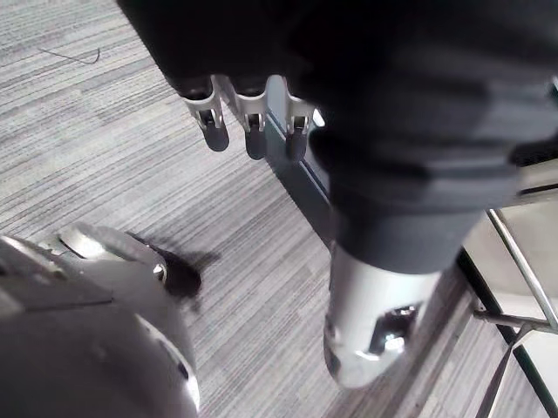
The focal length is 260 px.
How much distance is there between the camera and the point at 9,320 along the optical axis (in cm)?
10.1

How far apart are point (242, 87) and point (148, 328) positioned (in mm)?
155

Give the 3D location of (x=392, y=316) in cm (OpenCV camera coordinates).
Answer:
(3.6, 3.4, 9.0)

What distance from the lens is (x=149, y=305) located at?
0.212 meters

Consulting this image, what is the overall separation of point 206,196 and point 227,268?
0.167 meters

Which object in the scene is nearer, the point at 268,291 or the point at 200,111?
the point at 200,111

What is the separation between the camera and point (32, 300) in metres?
0.116

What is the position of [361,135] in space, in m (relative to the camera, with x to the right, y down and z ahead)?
(0.017, -0.019, 0.062)

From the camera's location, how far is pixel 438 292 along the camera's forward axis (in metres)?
0.816

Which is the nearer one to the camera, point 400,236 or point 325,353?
point 400,236

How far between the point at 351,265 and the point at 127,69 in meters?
0.686

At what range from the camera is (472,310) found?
869 mm

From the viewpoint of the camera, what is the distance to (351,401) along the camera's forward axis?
64.8 cm

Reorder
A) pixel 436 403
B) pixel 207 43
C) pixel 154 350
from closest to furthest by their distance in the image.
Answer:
pixel 207 43, pixel 154 350, pixel 436 403

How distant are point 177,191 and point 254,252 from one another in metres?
0.215

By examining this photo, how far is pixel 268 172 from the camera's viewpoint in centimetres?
65.5

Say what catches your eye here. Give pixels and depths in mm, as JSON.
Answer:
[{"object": "floor", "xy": [105, 131], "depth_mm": 535}]

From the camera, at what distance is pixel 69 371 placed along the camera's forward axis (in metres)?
0.100
